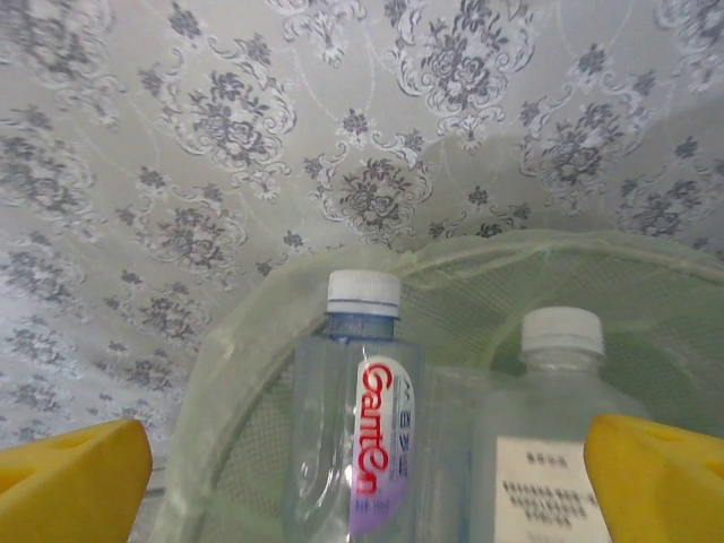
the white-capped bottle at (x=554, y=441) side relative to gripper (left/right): right
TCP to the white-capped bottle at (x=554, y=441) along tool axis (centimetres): 3.8
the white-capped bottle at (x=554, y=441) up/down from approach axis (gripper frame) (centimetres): 4.1 down
